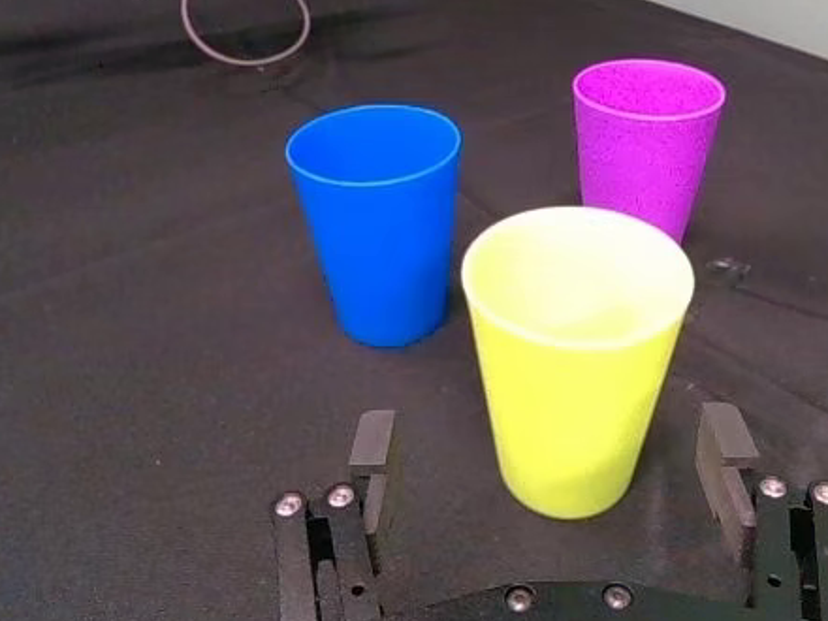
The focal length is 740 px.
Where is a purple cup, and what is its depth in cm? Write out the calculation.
Pixel: (655, 159)
Edges: (576, 121), (705, 159)
Span in the image = √((705 − 576)² + (159 − 121)²) = 134 px
Physical span ≈ 5.5 cm
Depth = focal length × physical span ÷ span in the image = 740 × 5.5 ÷ 134 = 30.4 cm
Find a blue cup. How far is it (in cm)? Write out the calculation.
Pixel: (371, 166)
Edges: (362, 342), (376, 105)
Span in the image = √((376 − 362)² + (342 − 105)²) = 237 px
Physical span ≈ 9.4 cm
Depth = focal length × physical span ÷ span in the image = 740 × 9.4 ÷ 237 = 29.4 cm
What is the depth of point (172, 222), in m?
0.373
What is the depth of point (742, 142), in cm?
44.5
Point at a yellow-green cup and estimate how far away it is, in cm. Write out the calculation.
Pixel: (576, 290)
Edges: (563, 207), (621, 495)
Span in the image = √((621 − 563)² + (495 − 207)²) = 294 px
Physical span ≈ 9.1 cm
Depth = focal length × physical span ÷ span in the image = 740 × 9.1 ÷ 294 = 22.9 cm
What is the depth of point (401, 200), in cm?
24.9
